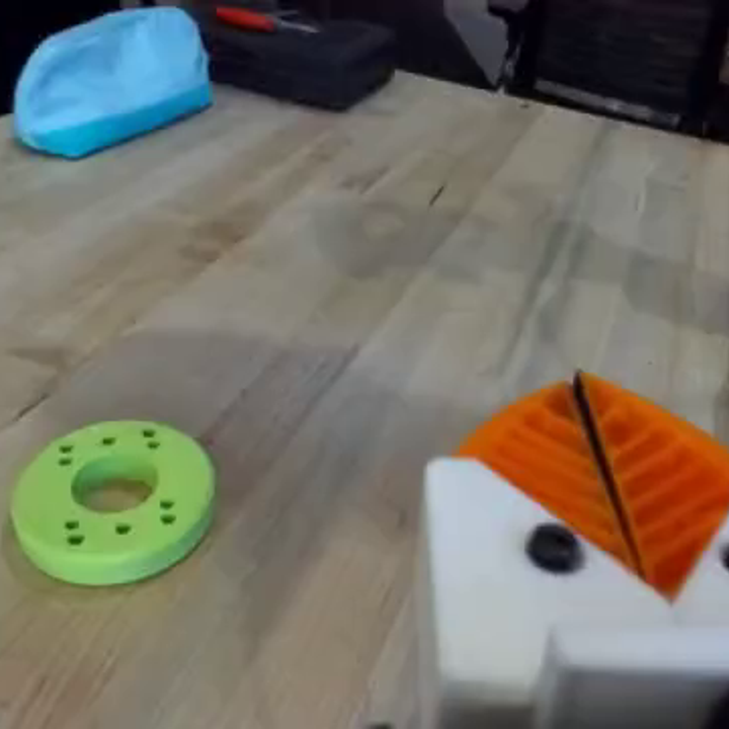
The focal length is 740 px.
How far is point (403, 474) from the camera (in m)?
0.390
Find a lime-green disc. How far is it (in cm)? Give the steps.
Location: (96, 547)
Edges: (13, 503), (211, 503)
Size in pixels = 211 - 13 = 198 px
Real size ≈ 8.5 cm
Distance from the camera = focal length * real size / size in pixels = 740 * 8.5 / 198 = 31.8 cm
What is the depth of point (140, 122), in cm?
69.4
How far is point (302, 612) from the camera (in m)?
0.318
